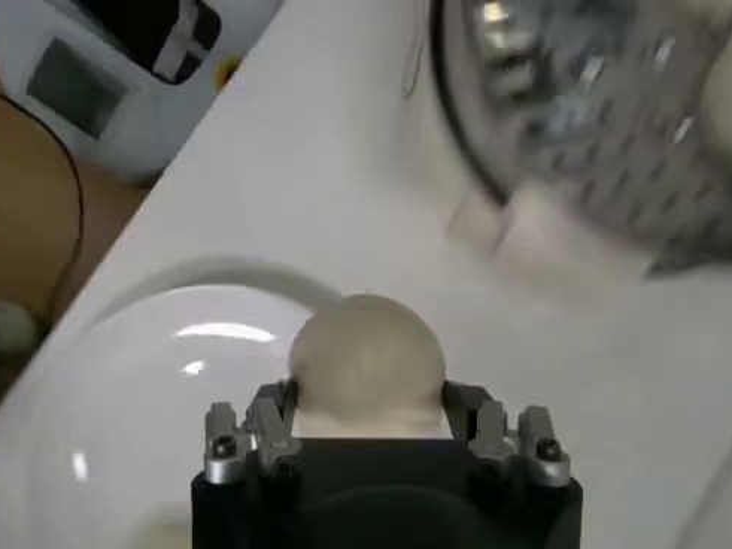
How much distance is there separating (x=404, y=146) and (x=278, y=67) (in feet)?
0.446

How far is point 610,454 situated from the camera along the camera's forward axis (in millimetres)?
472

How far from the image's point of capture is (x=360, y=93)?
44.9 centimetres

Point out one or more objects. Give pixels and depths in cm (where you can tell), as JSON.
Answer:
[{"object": "baozi", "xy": [367, 360]}, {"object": "white appliance", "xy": [105, 67], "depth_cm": 89.1}, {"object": "steamer", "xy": [610, 121], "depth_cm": 32.0}, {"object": "plate", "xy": [149, 388], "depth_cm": 41.3}]

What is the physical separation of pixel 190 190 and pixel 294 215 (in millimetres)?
96

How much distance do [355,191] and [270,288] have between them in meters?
0.117

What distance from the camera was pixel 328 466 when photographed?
0.498ft

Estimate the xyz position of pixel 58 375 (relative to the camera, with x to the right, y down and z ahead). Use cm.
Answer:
(-25.5, 8.3, 39.1)

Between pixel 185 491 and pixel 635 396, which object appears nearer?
pixel 185 491

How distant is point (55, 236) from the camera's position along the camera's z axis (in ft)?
3.712

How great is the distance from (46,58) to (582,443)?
1080 millimetres

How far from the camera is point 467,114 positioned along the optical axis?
12.17 inches

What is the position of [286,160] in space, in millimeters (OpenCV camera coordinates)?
(-72, -103, 441)

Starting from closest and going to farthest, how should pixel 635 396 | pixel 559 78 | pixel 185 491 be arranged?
pixel 559 78 → pixel 185 491 → pixel 635 396

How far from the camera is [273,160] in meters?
0.439

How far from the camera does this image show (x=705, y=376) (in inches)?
19.15

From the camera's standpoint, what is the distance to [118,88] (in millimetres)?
897
